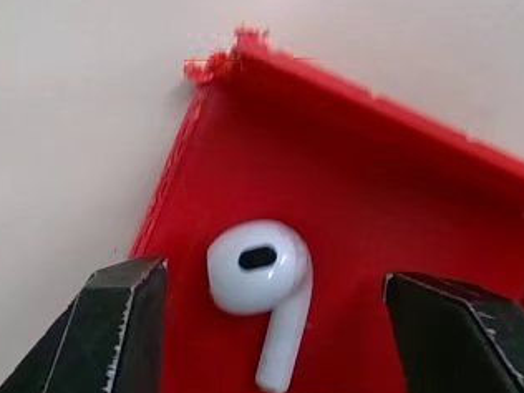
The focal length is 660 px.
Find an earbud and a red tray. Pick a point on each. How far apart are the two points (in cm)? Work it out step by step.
Earbud: at (261, 271), depth ≈ 10.4 cm
Red tray: at (385, 191), depth ≈ 11.5 cm
Gap across the image ≈ 2.6 cm
Depth gap = 11.5 - 10.4 = 1.1 cm
Distance = √(gap across the image² + depth gap²) = √(2.6² + 1.1²) = 2.8 cm
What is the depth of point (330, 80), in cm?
8.0
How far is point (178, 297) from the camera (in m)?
0.118
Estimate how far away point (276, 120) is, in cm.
11.2
